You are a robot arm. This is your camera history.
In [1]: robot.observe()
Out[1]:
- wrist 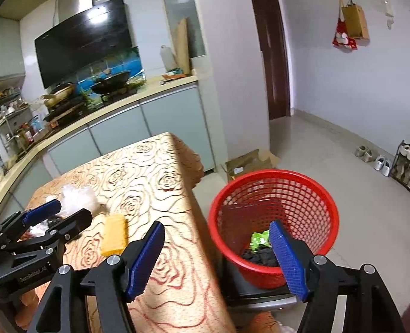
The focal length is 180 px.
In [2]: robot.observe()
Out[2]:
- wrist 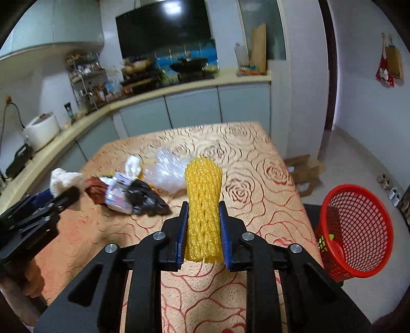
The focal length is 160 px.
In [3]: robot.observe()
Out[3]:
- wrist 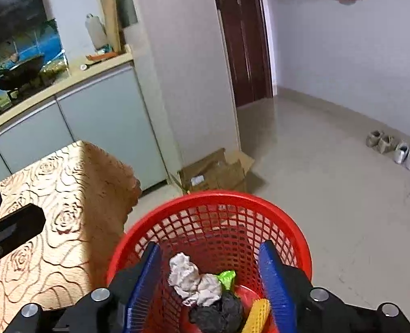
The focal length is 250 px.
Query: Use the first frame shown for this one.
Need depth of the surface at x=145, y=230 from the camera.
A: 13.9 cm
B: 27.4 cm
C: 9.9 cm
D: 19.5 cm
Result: B
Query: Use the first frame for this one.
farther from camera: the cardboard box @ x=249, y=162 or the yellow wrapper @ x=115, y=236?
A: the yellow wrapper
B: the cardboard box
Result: B
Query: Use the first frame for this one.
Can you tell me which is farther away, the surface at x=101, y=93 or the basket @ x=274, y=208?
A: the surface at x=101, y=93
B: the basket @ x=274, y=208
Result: A
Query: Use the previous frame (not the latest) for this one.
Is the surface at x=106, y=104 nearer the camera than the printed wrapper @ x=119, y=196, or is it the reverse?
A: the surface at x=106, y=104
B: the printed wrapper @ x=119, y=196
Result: B
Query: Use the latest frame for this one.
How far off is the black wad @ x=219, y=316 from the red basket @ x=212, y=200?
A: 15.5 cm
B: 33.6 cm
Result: A
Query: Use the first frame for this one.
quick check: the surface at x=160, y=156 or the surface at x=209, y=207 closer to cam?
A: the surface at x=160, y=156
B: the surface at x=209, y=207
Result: A
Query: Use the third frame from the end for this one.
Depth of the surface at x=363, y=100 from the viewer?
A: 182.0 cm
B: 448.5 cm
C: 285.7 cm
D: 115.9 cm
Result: D
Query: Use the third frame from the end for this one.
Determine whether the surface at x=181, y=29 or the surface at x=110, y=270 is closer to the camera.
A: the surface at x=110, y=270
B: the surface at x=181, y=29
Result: A
